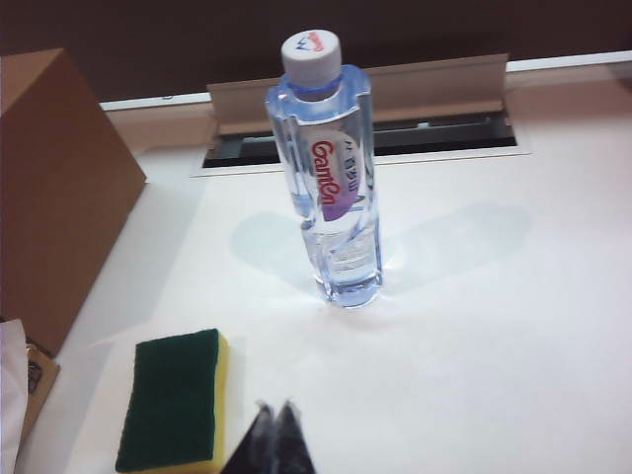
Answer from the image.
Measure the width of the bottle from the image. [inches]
2.3in.

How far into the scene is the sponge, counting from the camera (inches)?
13.5in.

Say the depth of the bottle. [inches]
10.7in.

